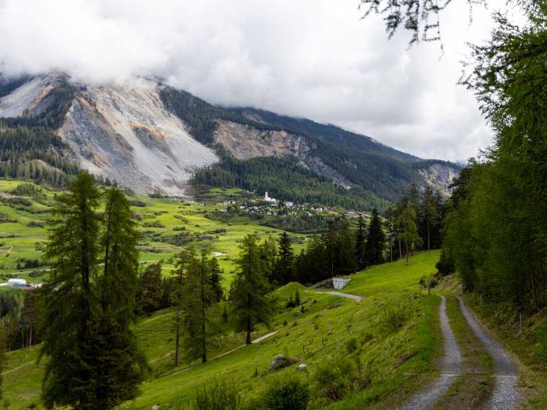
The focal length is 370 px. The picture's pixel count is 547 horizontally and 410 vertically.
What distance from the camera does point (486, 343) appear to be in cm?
2192

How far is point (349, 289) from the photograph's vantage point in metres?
70.0

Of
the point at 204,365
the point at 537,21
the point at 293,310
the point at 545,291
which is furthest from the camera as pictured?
the point at 293,310

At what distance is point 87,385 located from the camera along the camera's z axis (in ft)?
68.9

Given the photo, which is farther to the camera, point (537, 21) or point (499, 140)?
point (499, 140)

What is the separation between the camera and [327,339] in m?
32.7

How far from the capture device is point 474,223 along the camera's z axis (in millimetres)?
30843

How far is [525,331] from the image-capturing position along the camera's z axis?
2183 centimetres

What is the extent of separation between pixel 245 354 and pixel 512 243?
3180cm

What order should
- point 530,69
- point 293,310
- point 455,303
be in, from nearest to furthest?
point 530,69 → point 455,303 → point 293,310

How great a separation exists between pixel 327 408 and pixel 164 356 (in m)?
50.3

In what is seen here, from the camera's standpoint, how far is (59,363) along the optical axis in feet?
71.3

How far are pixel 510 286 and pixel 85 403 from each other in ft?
87.2

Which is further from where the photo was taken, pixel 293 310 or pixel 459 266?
pixel 293 310

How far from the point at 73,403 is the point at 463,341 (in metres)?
23.5

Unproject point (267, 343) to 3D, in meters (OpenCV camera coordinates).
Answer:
(-0.71, 17.09, 45.53)

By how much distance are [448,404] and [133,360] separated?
63.9 feet

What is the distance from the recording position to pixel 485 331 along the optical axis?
25671mm

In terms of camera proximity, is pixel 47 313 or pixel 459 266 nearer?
pixel 47 313

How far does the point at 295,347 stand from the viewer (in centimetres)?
3516

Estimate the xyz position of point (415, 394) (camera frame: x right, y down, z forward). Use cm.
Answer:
(498, 668, 1308)

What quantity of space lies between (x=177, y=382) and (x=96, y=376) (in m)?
18.4

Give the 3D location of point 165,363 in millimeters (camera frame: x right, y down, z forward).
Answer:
(-15647, 22904, 53233)
